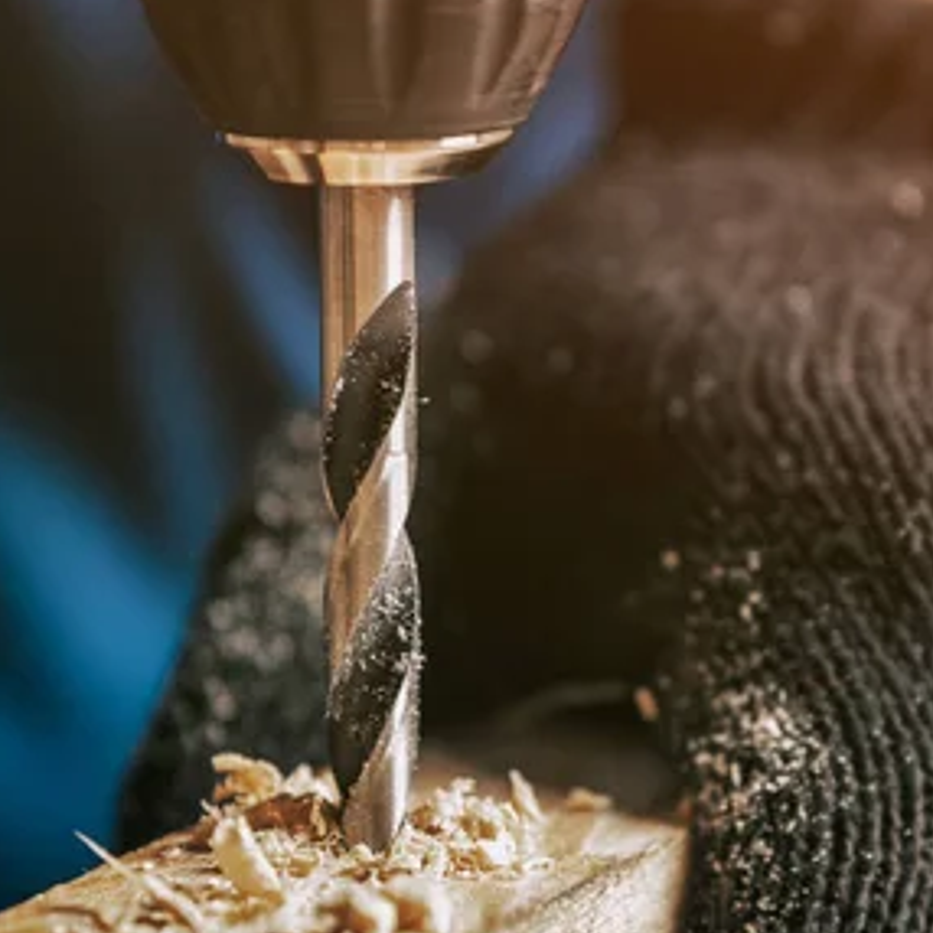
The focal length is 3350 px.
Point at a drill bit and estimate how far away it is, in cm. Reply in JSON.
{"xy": [370, 500], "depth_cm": 31.5}
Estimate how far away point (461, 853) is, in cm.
32.2
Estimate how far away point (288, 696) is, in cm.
37.7
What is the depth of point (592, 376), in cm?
38.4
